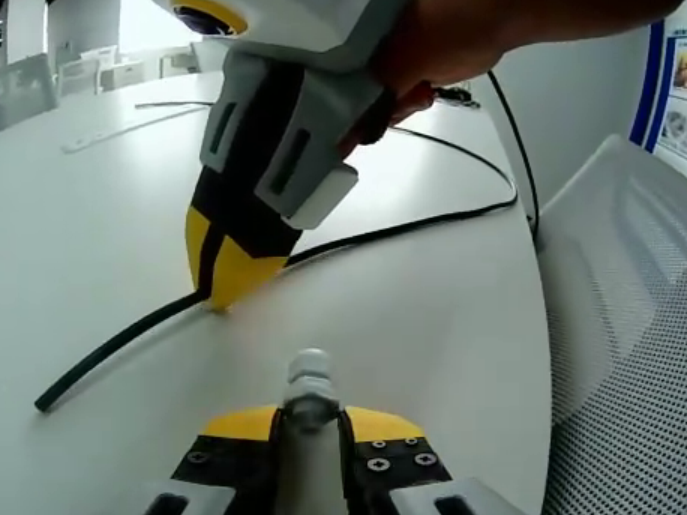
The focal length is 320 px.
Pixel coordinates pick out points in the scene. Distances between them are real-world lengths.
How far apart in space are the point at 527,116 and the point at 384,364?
2.565 metres

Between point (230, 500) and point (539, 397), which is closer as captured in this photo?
point (230, 500)

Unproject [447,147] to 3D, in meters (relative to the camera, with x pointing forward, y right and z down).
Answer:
(0.526, 0.190, -0.195)

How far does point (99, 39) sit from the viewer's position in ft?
9.605

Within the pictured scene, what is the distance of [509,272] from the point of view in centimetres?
24.0

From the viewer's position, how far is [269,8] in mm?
65

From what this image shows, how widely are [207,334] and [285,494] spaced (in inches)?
3.39

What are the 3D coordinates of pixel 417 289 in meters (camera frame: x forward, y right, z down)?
(0.202, 0.048, 0.020)

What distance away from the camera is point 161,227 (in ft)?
0.672

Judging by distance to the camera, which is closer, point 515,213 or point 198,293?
point 198,293

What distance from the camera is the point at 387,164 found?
0.382 meters

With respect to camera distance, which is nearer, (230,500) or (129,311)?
(230,500)

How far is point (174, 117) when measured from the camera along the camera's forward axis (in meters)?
0.451

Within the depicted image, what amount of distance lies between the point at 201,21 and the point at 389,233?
0.653 ft

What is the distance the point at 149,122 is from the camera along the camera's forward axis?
425 millimetres

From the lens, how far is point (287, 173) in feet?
0.390

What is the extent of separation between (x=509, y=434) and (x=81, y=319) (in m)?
0.233
